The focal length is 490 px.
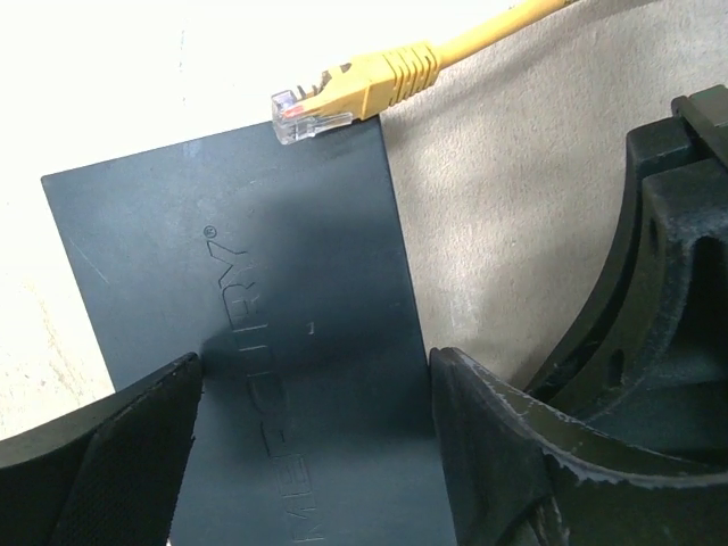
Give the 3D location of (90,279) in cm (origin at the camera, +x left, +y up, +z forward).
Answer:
(8.1, -0.2, 14.1)

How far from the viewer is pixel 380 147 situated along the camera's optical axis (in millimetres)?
131

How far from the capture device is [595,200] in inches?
6.22

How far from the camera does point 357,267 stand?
0.454 ft

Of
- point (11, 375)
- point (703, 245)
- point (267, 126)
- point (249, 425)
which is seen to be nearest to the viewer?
point (703, 245)

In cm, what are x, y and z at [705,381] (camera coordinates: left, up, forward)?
(-6.7, -2.1, 9.7)

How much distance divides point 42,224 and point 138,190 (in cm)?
5.7

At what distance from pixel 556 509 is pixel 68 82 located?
0.578 ft

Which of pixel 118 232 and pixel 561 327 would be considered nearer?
pixel 118 232

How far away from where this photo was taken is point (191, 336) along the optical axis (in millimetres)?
144

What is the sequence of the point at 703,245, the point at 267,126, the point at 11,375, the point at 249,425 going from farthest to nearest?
the point at 11,375 → the point at 249,425 → the point at 267,126 → the point at 703,245

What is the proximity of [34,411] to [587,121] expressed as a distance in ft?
0.73

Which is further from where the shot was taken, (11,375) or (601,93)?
(11,375)

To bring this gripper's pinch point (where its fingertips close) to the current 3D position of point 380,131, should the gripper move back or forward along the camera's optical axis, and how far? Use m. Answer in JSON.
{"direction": "back", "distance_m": 0.018}

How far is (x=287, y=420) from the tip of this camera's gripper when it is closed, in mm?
23

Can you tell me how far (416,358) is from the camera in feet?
0.47

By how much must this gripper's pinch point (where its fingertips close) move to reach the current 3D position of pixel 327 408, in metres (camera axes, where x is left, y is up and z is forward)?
(-0.001, -0.016, 0.000)

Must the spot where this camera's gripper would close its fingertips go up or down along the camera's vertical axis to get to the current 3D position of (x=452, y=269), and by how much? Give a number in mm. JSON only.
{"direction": "up", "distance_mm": 27}

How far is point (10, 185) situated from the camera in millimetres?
161

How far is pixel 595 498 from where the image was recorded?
0.06 meters

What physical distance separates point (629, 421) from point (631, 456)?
4.5 cm

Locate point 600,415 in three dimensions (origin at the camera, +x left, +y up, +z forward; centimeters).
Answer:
(-5.4, -3.3, 11.3)

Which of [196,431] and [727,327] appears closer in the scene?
[727,327]

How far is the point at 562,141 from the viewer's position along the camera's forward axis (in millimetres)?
154

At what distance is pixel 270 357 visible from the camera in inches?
5.68

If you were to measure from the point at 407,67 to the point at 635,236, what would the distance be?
0.217ft
